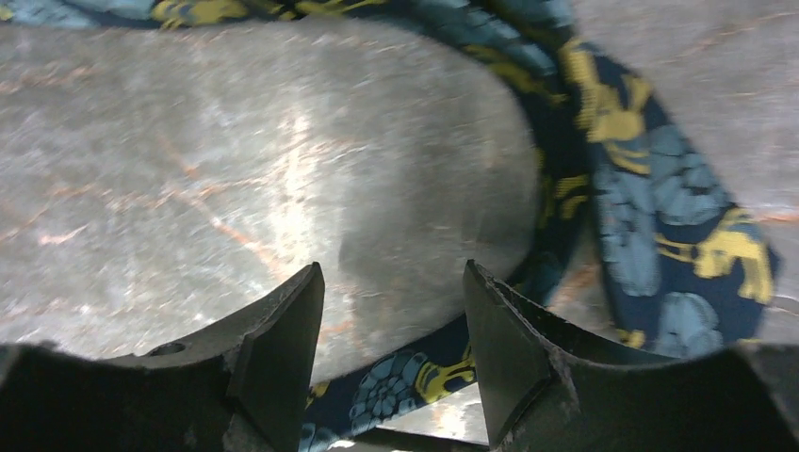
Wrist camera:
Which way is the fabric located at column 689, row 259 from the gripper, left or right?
Right.
